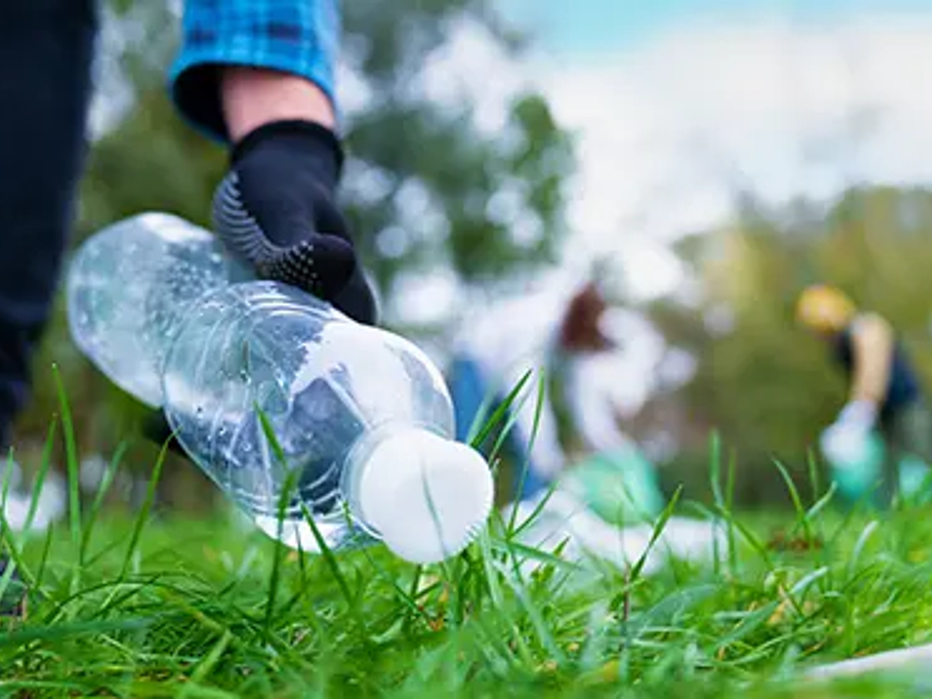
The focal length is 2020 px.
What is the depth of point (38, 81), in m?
0.78
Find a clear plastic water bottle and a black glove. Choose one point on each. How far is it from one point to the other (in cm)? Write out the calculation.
Clear plastic water bottle: at (279, 394), depth ≈ 65.7 cm
Black glove: at (286, 224), depth ≈ 67.4 cm
Offset in the image plane ≈ 5.6 cm
Depth offset = 67.4 - 65.7 = 1.7 cm
Straight-line distance = sqrt(offset in the image plane^2 + depth offset^2) = sqrt(5.6^2 + 1.7^2) = 5.9 cm
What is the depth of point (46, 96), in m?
0.78
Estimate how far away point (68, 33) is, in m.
0.79
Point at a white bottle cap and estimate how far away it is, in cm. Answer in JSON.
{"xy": [424, 494], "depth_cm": 55.9}
